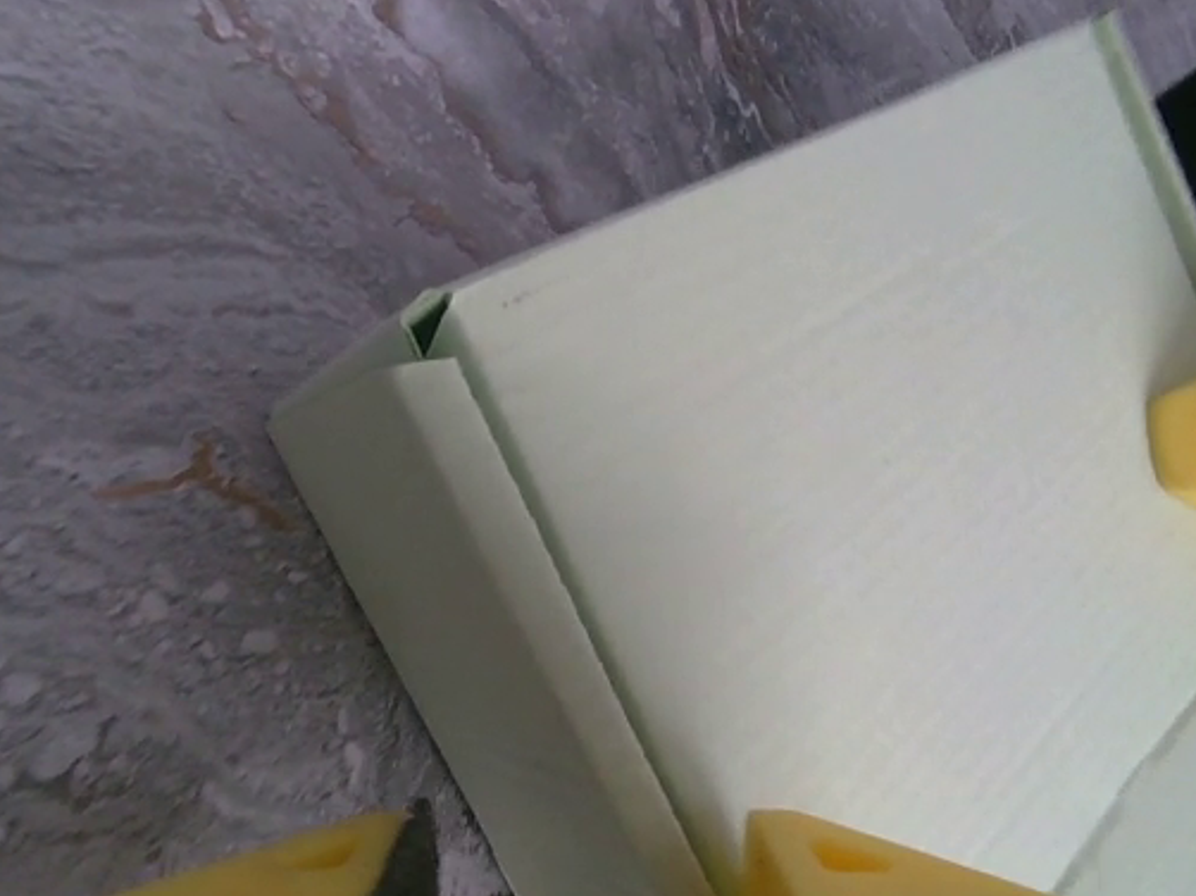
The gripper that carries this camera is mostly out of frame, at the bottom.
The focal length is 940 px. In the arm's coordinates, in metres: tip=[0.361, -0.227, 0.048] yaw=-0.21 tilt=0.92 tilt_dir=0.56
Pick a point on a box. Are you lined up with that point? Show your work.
Box: pixel (866, 487)
Where the gripper would land if it went straight down: (579, 863)
Offset right in the picture: about 0.034 m
Offset up in the picture: about 0.040 m
Picture right, in the arm's axes = (cos(yaw), sin(yaw)) = (cos(-0.21), sin(-0.21)) = (0.978, -0.208)
Picture up, in the arm's axes = (-sin(yaw), cos(yaw)) = (0.208, 0.978)
Move = offset right * picture right + offset up * picture up = 0.034 * (0.978, -0.208) + 0.040 * (0.208, 0.978) = (0.042, 0.032) m
Goal = tip + move = (0.361, -0.227) + (0.042, 0.032) = (0.403, -0.195) m
Distance to move = sqrt(0.042^2 + 0.032^2) = 0.053 m
Lined up (within 0.02 m)? 0.053 >= 0.02, so no
